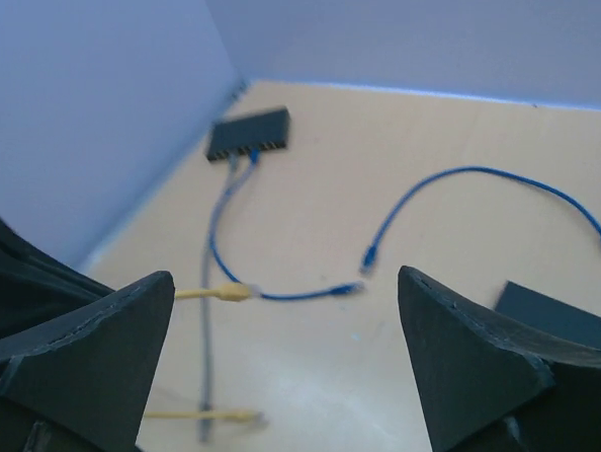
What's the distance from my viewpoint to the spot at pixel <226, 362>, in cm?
50.2

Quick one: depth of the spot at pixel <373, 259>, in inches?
20.9

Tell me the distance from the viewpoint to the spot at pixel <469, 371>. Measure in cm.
8.8

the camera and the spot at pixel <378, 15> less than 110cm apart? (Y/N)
Y

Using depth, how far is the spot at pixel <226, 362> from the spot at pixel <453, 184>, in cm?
39.9

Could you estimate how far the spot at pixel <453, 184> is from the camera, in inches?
22.8

